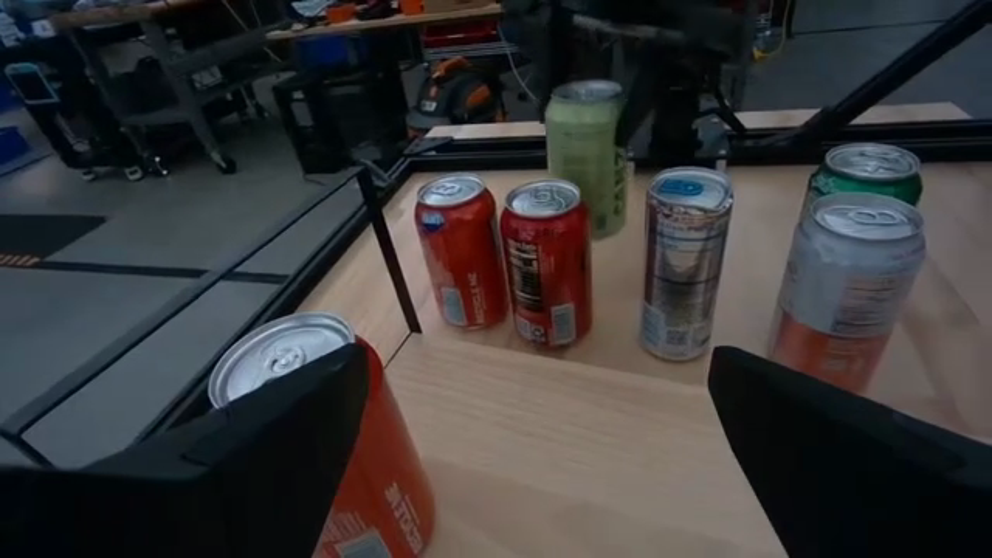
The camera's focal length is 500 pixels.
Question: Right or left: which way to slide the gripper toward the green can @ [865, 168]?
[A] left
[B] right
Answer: [B] right

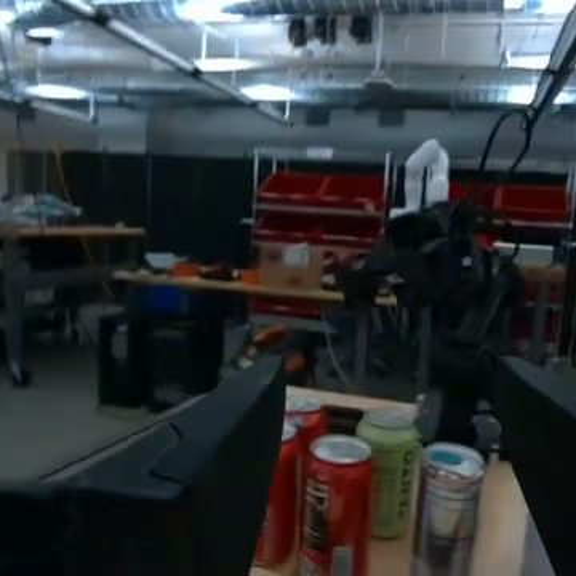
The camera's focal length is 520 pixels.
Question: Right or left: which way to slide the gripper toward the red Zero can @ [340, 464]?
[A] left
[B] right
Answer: [A] left

